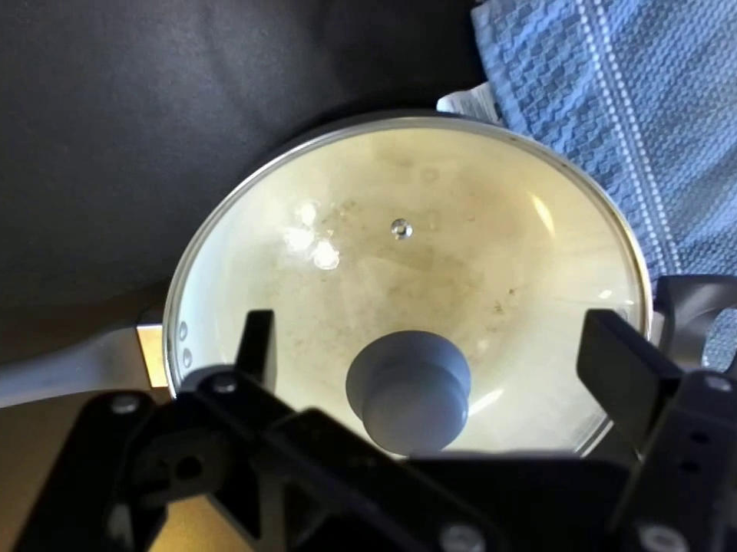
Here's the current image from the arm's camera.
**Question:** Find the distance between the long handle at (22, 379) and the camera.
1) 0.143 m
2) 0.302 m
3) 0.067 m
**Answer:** 2)

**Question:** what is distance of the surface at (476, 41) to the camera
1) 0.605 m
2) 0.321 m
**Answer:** 2)

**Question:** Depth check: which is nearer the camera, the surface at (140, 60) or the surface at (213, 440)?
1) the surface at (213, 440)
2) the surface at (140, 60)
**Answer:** 1)

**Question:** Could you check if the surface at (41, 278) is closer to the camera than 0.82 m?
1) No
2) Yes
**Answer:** 2)

